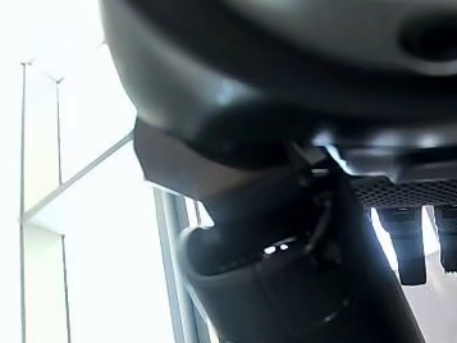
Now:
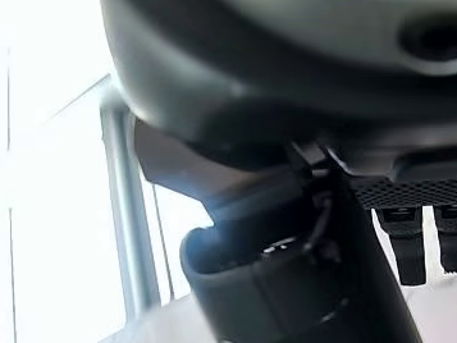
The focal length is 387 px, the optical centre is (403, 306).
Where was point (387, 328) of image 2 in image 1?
on the gripper
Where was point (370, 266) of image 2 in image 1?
on the gripper
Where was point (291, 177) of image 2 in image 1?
on the gripper
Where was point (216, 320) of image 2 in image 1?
on the gripper
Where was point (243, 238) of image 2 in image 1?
on the gripper
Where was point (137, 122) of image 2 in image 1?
on the gripper
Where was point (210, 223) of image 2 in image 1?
on the gripper
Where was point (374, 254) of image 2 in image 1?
on the gripper
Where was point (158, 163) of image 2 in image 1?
on the gripper
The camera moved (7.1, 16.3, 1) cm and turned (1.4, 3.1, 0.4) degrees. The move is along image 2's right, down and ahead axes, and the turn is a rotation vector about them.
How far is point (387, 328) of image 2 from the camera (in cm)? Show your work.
Same point in image 1: it moves with the camera, so can't triangulate
Depth by eye ≈ 7.2 cm
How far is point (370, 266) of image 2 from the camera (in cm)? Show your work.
Same point in image 1: it moves with the camera, so can't triangulate
Depth by eye ≈ 6.9 cm
